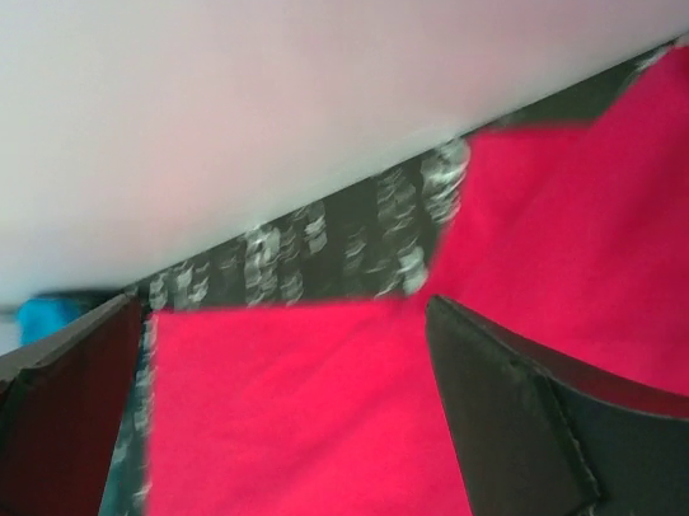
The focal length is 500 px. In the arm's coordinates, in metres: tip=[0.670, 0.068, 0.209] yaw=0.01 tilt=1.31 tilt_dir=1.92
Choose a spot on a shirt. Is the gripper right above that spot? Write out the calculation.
Shirt: pixel (295, 440)
Spot straight below the gripper: (554, 337)
Error right in the picture ≈ -0.228 m
Error up in the picture ≈ -0.068 m
Picture right, in the arm's axes = (cos(yaw), sin(yaw)) = (cos(0.01), sin(0.01)) = (1.000, 0.010)
Picture up, in the arm's axes = (-sin(yaw), cos(yaw)) = (-0.010, 1.000)
Move = error right × picture right + error up × picture up = -0.228 × (1.000, 0.010) + (-0.068) × (-0.010, 1.000) = (-0.227, -0.070) m
Goal = tip + move = (0.670, 0.068) + (-0.227, -0.070) = (0.443, -0.002) m
Length of the move = √((-0.227)² + (-0.070)²) = 0.238 m
Lined up (within 0.02 m)? 0.238 ≥ 0.02, so no
